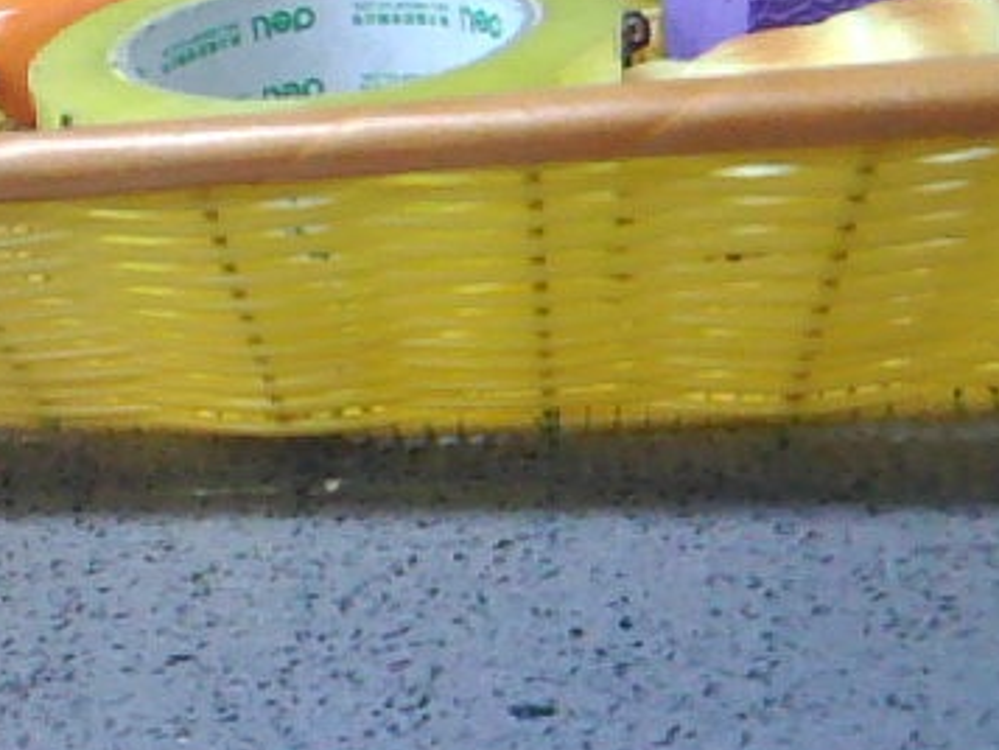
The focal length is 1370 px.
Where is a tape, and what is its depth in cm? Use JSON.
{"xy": [395, 26], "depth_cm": 29.8}
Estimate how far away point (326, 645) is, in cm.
20.9
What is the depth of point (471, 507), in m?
0.233
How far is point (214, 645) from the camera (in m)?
0.212
